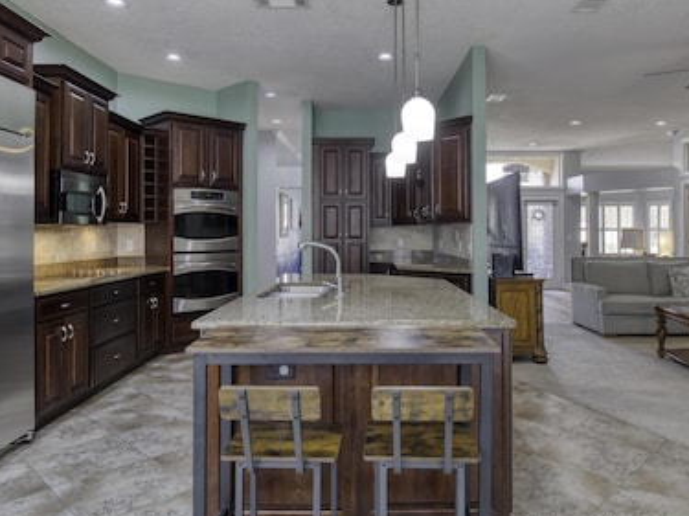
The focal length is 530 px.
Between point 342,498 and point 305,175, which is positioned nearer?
point 342,498

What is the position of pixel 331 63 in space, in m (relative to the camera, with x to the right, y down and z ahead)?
(-0.12, -1.92, 5.07)

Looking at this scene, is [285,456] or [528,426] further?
[528,426]

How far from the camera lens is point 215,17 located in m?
3.97

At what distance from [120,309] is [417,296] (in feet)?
9.24

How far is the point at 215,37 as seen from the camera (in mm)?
4399

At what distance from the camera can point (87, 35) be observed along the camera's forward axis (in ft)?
14.6

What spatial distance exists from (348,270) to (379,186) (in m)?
1.18

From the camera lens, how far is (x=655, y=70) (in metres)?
5.17

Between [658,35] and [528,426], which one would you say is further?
[658,35]

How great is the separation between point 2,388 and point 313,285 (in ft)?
5.76

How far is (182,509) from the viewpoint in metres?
2.54

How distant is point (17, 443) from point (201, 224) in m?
2.68

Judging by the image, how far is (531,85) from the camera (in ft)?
18.9

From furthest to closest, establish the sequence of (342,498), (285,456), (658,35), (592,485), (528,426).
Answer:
(658,35), (528,426), (592,485), (342,498), (285,456)

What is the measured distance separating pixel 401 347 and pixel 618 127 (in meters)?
7.96

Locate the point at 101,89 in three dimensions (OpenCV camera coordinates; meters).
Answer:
(-1.96, -1.38, 4.29)

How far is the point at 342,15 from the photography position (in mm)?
3899

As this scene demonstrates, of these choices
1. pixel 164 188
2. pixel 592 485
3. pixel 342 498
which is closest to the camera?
pixel 342 498

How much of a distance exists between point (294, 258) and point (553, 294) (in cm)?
552

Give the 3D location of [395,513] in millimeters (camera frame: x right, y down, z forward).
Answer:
(212, 1020, 2164)

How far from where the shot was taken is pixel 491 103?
6.65 meters

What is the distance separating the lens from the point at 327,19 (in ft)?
13.0
